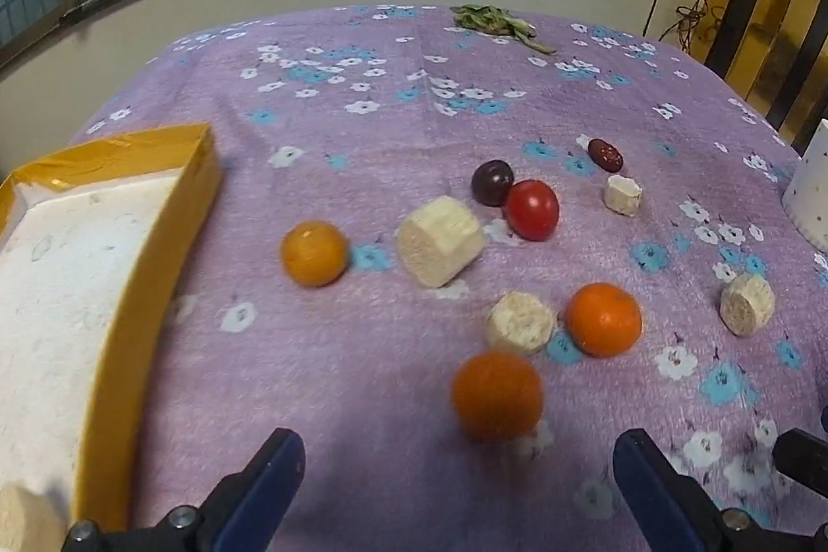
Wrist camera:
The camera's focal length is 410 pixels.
Question: Should the camera swing right or left to bring the yellow tray at (176, 157) toward the centre of the view?
Answer: left

Question: Swinging the camera to the left, is the yellow tray at (176, 157) lost from view later or earlier than the middle of the current shot?
Answer: later

